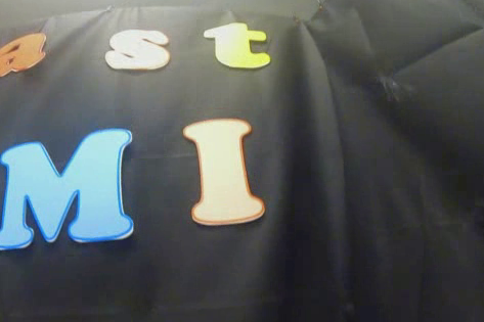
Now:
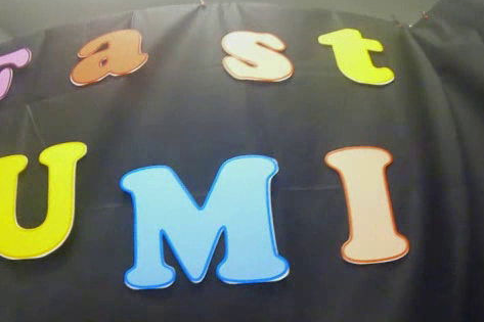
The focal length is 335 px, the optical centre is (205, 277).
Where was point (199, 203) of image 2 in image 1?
[59, 172]
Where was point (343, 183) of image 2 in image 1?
[197, 151]
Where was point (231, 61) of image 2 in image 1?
[113, 55]
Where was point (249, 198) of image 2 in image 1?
[102, 165]
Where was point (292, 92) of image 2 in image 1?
[165, 77]
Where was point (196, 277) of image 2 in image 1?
[51, 236]
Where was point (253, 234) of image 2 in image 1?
[102, 196]
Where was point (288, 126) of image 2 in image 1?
[154, 105]
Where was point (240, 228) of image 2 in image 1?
[92, 191]
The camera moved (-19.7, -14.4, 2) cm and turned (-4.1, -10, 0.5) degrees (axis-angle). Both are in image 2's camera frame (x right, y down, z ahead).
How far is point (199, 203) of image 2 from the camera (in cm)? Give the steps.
In image 1: (59, 172)
Lens distortion: too large to triangulate
Estimated depth ≈ 67.8 cm
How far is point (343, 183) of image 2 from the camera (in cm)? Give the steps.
In image 1: (197, 151)
Lens distortion: too large to triangulate
Estimated depth ≈ 65.6 cm
